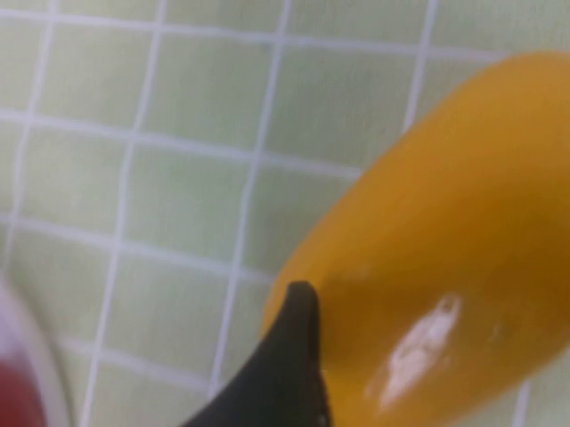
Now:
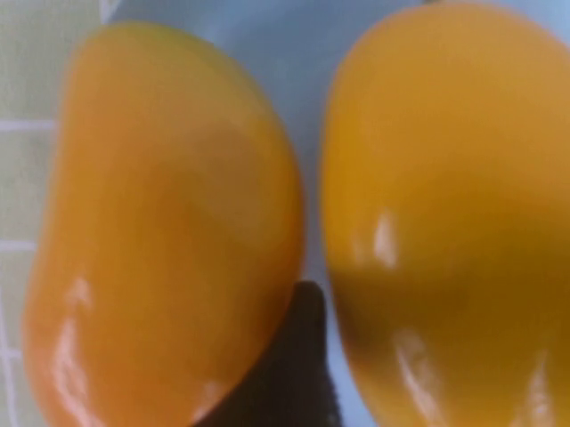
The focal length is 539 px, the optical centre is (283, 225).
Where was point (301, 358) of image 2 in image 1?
on the gripper
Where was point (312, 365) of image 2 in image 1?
on the gripper
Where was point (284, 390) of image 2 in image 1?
on the gripper
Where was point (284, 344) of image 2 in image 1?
on the gripper
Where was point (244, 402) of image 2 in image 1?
on the gripper
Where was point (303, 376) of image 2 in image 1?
on the gripper
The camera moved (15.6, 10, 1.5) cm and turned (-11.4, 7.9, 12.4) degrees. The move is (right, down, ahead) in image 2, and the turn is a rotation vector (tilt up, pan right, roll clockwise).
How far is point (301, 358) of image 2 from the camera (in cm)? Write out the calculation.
Match in image 1: it moves with the camera, so can't triangulate
Depth by eye ≈ 8.2 cm
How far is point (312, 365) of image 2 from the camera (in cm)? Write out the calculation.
Match in image 1: it moves with the camera, so can't triangulate
Depth by eye ≈ 8.1 cm
